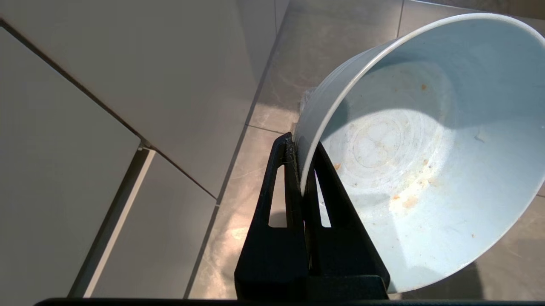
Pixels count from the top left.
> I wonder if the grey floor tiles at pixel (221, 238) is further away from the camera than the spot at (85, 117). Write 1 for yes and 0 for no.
1
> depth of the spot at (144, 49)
It's 27.1 cm away.
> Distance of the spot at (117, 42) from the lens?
The depth is 23.6 cm.
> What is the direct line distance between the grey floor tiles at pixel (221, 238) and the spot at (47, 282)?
That's roughly 47.8 cm.
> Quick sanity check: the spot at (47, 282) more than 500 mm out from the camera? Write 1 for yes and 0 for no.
0
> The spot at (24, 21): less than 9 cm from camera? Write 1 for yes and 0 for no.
0
